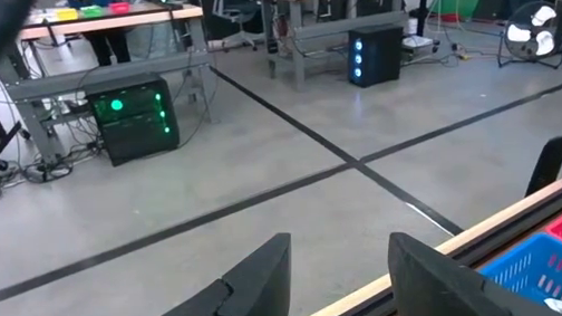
Operator: Gripper-to-blue bin near (543, 270) alignment offset, please.
Robot: 8.2 in to the right, 5.2 in down.
Operator: How far must I push the gripper forward so the fingertips line up with the blue bin near (543, 270)?
Robot: Around 7.6 in.
